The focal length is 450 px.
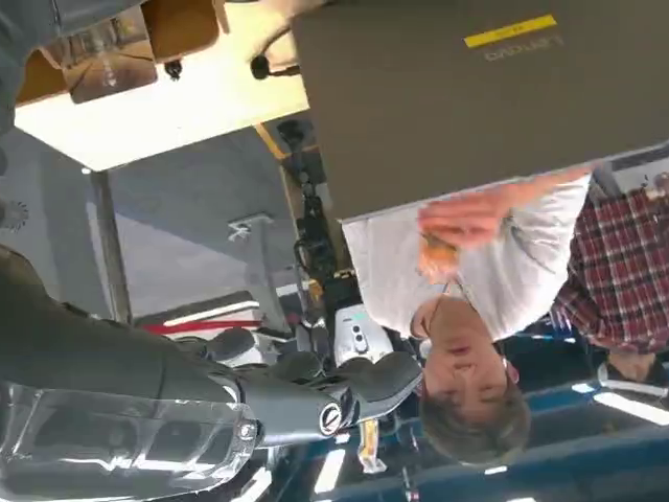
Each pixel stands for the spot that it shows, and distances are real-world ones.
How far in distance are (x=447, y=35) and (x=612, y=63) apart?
4.87 inches

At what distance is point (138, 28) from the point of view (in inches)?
9.43

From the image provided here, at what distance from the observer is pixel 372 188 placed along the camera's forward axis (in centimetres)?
31.8

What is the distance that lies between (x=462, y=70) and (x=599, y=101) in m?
0.099

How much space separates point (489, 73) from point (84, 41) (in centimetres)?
28.1

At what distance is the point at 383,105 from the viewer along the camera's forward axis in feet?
1.165

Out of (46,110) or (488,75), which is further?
(46,110)

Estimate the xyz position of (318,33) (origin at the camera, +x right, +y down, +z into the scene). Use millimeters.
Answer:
(-15, -197, 410)

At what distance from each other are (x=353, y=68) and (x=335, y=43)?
1.56 inches

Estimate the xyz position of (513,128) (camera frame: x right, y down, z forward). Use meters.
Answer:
(0.126, -0.087, 0.326)

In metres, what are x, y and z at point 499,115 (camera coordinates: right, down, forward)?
(0.118, -0.098, 0.333)

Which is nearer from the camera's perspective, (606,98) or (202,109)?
(606,98)

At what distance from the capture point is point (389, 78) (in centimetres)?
36.8

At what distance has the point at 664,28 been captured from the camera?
349 millimetres

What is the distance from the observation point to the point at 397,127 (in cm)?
34.2

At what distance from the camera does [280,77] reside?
0.537 m

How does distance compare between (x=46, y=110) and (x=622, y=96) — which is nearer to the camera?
(x=622, y=96)

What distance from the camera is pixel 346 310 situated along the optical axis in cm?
213.1

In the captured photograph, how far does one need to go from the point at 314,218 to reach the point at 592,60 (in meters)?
2.068

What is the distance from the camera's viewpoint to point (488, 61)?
36.0cm

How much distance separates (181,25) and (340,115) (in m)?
0.143
